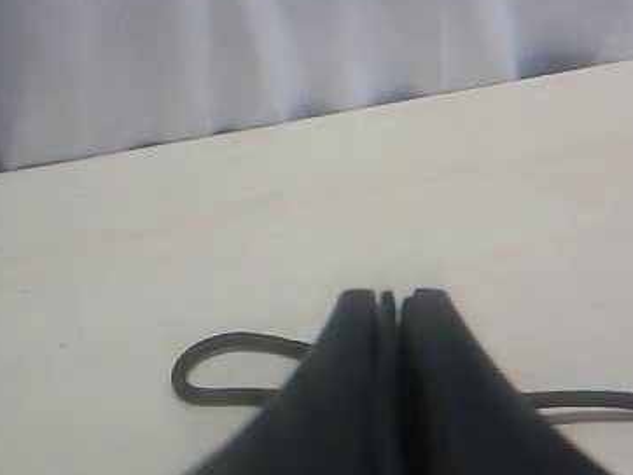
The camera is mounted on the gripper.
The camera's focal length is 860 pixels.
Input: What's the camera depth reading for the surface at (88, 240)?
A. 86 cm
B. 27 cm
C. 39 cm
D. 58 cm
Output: D
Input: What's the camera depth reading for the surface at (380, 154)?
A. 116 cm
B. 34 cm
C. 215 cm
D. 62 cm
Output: D
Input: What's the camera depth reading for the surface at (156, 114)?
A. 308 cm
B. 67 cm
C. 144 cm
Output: B
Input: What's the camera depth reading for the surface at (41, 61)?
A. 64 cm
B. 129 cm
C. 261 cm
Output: A
